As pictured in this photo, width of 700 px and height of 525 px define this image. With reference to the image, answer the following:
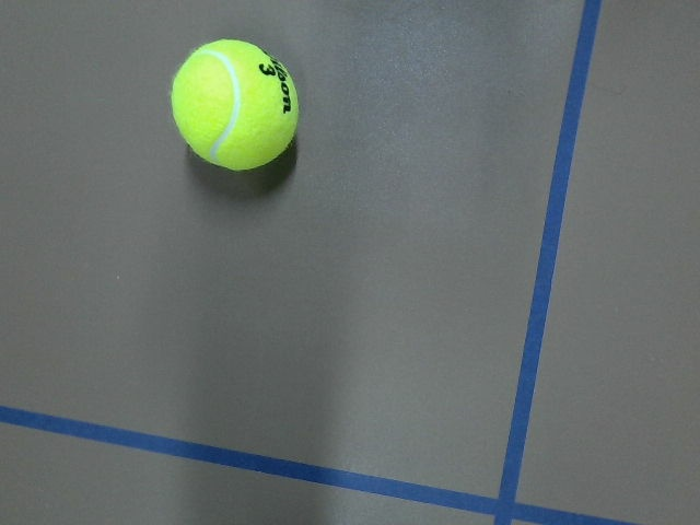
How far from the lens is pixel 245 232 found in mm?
313

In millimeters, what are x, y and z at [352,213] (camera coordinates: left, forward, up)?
(-2, 312, 29)

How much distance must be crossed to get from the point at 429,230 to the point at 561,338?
0.10m

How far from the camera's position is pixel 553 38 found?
31.1 cm

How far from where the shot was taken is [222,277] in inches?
12.32

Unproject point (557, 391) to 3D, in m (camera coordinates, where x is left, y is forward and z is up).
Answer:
(-0.125, 0.304, -0.079)

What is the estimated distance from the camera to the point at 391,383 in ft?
1.01

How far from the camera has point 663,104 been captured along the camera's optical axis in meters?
0.31

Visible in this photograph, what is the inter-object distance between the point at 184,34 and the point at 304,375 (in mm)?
228

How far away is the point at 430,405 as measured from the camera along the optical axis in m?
0.31

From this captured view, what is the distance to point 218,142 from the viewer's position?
0.26 metres

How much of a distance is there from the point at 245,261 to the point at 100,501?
173mm

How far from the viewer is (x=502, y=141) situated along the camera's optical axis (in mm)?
310

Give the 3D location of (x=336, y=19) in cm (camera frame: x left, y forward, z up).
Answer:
(0.9, 31.6, 15.1)

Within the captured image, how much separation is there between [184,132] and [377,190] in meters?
0.12

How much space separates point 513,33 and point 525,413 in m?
0.23

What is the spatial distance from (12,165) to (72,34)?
0.09 meters

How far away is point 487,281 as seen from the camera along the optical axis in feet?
1.01
